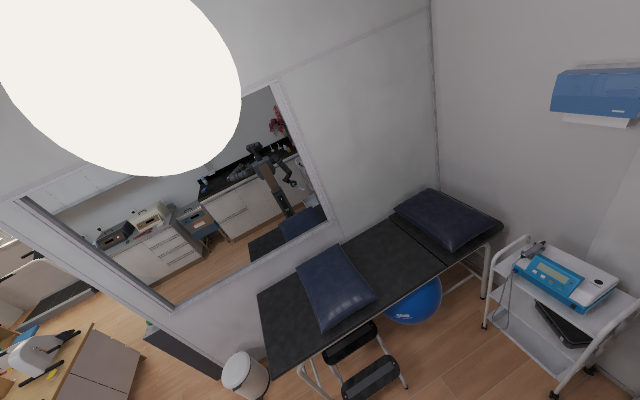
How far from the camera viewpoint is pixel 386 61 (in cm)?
134.5

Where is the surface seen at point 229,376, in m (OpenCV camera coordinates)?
(-0.702, 1.369, 1.754)

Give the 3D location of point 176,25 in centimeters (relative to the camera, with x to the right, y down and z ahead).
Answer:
(-14.3, -17.4, 22.5)

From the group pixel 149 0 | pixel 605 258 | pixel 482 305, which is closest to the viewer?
pixel 149 0

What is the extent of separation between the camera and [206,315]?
168.1cm

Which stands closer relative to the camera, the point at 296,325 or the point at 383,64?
the point at 383,64

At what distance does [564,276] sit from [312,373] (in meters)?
1.857

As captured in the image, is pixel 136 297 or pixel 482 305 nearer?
pixel 136 297

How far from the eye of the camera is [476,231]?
1.435 metres

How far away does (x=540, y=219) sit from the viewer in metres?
1.337

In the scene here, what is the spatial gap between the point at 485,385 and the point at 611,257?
111.2 cm

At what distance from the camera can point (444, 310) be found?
6.402 ft

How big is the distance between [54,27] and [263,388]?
8.035 feet

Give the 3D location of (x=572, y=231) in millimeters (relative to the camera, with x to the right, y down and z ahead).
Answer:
(1352, 169, 1211)

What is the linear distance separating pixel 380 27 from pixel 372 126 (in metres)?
0.529

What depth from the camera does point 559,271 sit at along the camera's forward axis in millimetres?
1042

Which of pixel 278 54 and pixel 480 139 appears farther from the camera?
pixel 480 139

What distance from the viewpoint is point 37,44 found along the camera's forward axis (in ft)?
0.605

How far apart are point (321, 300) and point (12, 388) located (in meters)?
2.836

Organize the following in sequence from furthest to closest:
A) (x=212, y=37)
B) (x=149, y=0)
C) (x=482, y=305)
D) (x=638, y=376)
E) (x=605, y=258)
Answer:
(x=482, y=305), (x=638, y=376), (x=605, y=258), (x=212, y=37), (x=149, y=0)

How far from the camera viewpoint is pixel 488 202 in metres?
1.620

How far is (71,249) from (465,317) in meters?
2.674

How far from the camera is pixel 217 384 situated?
2.116 metres
